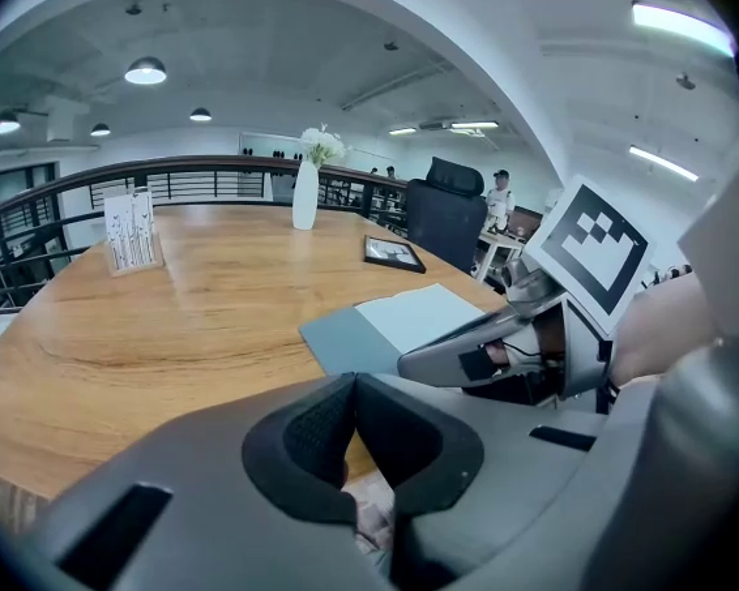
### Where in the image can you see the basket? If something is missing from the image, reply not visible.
not visible

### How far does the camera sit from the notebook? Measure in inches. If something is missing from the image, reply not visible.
11.7 in

